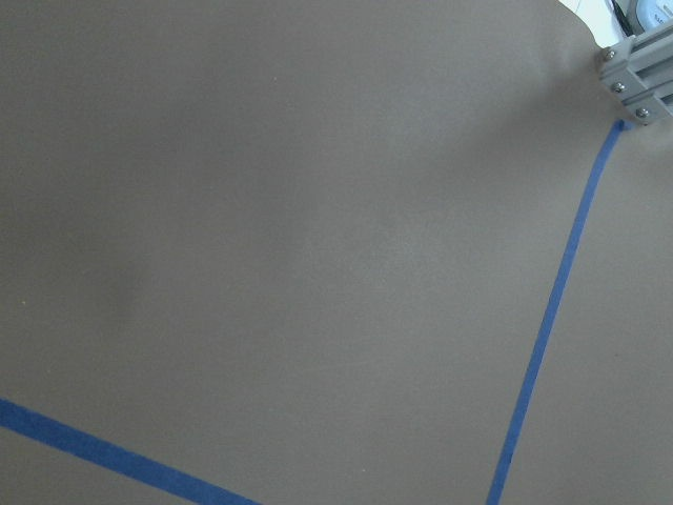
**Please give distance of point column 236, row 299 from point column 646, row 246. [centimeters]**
33.3cm

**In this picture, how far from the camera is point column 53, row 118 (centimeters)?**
22.2cm

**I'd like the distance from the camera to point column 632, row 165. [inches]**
15.5in

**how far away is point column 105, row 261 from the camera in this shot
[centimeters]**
22.5cm

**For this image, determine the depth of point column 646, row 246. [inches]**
15.4in

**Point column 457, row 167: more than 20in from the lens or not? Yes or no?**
no

